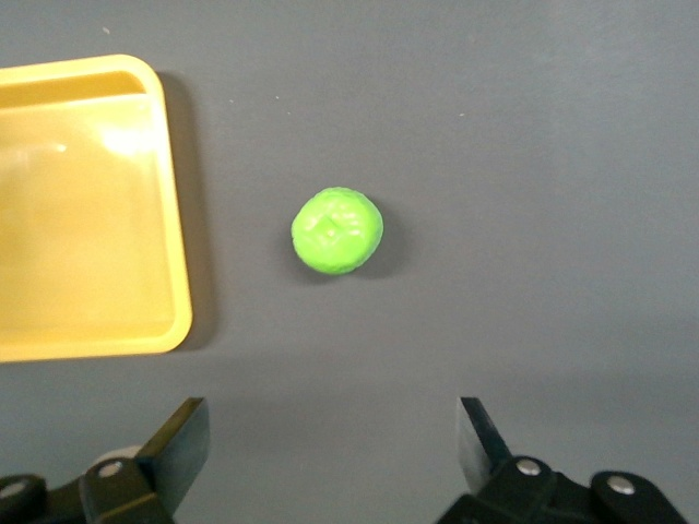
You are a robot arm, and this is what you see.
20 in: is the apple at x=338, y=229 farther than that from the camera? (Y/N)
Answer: N.
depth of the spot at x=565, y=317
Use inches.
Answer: 15.0 in.
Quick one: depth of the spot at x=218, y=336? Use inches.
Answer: 16.2 in.
